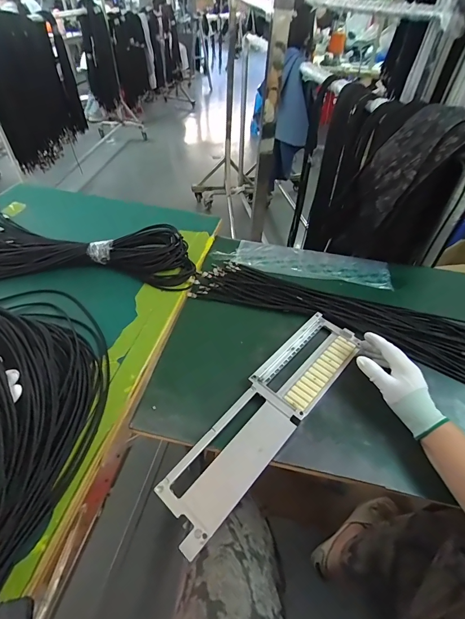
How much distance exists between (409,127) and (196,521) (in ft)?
2.540

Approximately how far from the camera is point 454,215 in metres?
0.645

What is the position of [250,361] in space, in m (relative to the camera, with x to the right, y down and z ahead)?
(0.030, 0.086, 0.535)

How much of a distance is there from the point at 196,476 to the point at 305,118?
51.72 inches

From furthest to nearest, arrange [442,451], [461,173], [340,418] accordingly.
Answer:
[461,173] > [340,418] > [442,451]

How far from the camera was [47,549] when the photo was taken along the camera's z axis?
0.348 meters

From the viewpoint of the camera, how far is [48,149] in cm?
211.6

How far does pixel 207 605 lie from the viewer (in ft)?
1.425

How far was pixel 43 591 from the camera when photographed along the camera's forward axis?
580 mm

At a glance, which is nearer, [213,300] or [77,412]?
[77,412]

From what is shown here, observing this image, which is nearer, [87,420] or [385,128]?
[87,420]

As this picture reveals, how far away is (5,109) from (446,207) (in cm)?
230.2

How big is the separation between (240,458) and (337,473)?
0.130 m

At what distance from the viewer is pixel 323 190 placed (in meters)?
1.101

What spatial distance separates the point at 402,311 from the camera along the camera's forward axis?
0.617m

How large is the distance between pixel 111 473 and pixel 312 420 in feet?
1.673

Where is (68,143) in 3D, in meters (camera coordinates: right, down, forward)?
(-1.181, -1.197, 2.331)

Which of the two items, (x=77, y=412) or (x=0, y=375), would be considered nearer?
(x=0, y=375)

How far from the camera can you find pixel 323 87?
41.73 inches

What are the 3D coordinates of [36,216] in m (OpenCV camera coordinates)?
(-0.479, -0.227, 0.792)

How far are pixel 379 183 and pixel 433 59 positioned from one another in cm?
84.9

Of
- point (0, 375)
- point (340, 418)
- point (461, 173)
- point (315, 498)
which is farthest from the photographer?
point (315, 498)

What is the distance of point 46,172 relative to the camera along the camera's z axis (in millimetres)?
2131
